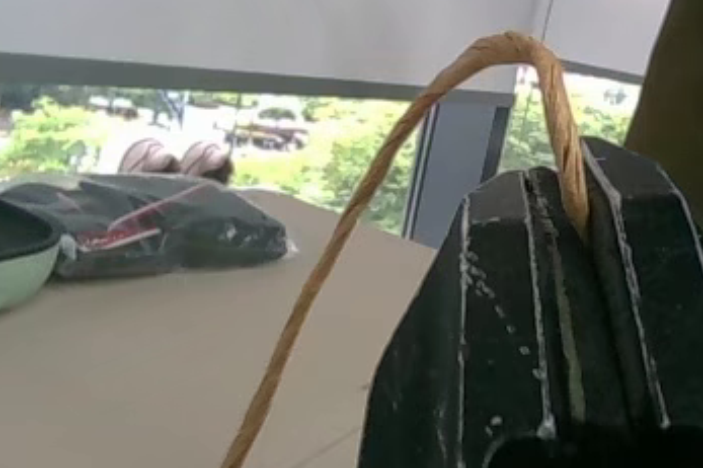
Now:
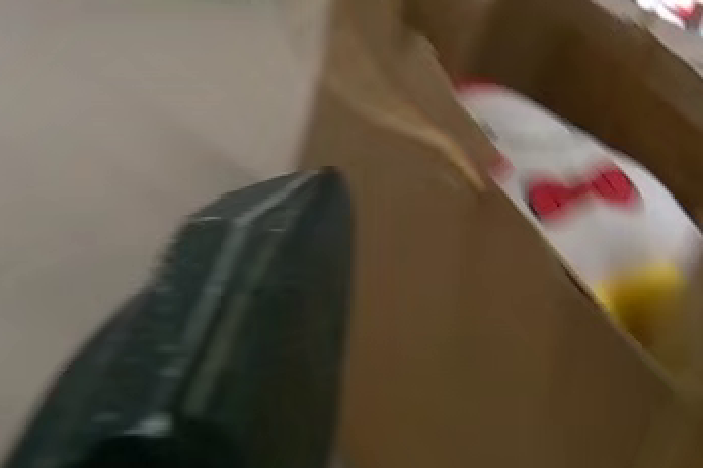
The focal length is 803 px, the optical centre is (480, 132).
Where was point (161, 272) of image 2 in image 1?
on the gripper
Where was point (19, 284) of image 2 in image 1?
out of view
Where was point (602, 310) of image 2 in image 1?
out of view
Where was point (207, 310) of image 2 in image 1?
on the gripper
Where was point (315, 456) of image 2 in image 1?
on the gripper
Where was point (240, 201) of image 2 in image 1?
on the gripper
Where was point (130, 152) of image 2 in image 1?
out of view
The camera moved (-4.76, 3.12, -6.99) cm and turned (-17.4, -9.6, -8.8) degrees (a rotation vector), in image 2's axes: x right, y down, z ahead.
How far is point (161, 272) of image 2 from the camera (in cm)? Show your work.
Same point in image 1: it moves with the camera, so can't triangulate
Depth by eye: about 7.0 cm
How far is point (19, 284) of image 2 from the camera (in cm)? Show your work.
Same point in image 1: out of view, so can't triangulate
Depth by eye: about 28.2 cm
